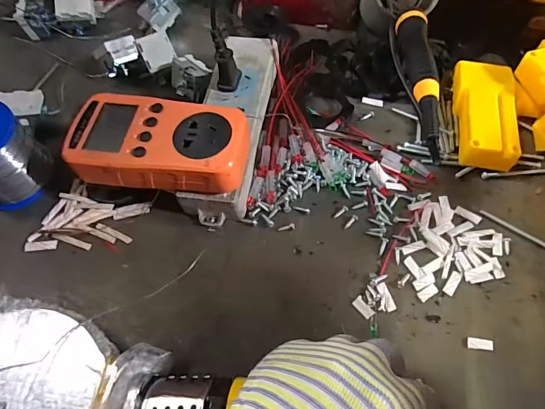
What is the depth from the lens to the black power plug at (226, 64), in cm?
33.3
